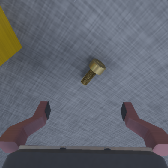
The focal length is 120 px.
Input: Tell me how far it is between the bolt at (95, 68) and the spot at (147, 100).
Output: 13.1 cm
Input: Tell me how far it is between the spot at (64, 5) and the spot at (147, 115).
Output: 24.4 cm
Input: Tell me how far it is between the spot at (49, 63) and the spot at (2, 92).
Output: 10.9 cm
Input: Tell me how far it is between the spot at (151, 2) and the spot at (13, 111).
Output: 28.6 cm
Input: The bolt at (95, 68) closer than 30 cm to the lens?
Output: Yes
